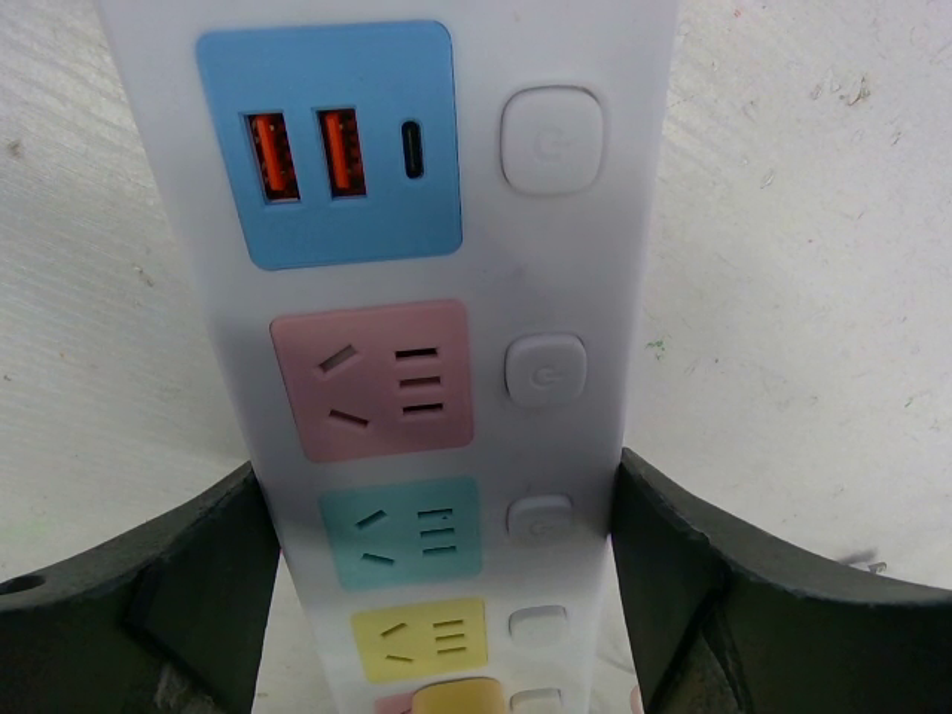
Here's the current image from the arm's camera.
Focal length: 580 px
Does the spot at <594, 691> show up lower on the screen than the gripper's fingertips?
Yes.

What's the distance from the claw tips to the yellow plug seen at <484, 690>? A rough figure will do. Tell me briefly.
7cm, roughly.

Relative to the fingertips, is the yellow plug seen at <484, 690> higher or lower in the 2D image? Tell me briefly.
In the 2D image, the yellow plug seen at <484, 690> appears lower than the fingertips.

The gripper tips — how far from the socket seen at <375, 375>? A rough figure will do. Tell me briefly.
Close to 5cm.

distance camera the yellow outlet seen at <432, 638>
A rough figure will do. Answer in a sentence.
I'd estimate 15cm.

